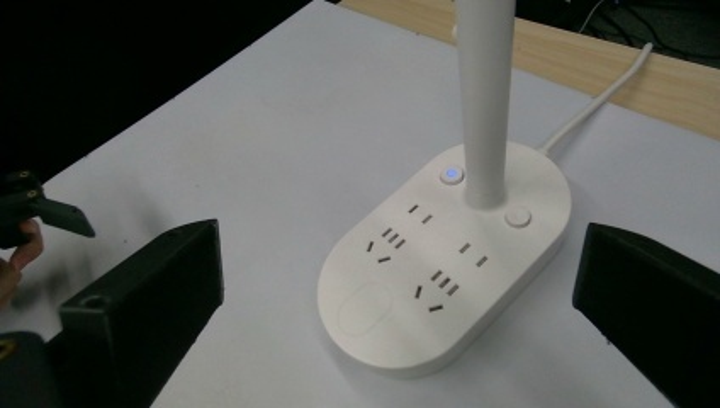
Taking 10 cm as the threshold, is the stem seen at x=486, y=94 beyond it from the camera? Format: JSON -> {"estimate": true}
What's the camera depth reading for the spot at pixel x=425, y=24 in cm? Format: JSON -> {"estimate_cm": 44.7}
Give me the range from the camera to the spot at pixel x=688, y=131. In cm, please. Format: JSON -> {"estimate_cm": 25.7}
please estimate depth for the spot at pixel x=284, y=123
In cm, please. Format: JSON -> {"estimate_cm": 38.6}
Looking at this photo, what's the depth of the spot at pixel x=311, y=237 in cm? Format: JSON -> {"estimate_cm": 29.3}
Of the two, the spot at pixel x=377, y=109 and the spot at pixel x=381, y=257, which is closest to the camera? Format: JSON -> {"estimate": "spot at pixel x=381, y=257"}
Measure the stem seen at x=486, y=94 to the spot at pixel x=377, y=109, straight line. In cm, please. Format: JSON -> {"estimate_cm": 20.2}
